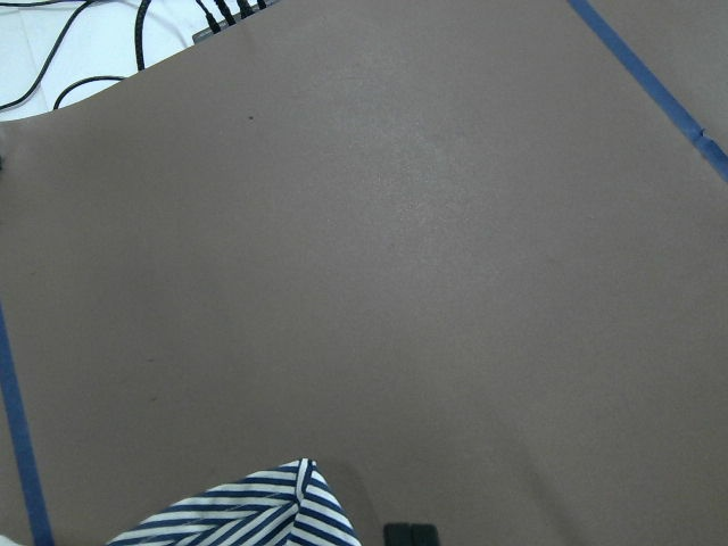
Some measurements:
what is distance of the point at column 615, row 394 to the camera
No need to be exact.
25 cm.

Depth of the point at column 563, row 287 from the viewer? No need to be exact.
27 cm.

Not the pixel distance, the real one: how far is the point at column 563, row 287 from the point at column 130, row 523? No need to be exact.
25 cm.

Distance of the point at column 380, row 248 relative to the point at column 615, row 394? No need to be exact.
14 cm.

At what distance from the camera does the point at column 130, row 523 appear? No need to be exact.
26 cm.

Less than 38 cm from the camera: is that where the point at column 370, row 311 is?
Yes.

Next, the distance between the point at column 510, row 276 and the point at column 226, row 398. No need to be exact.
16 cm.

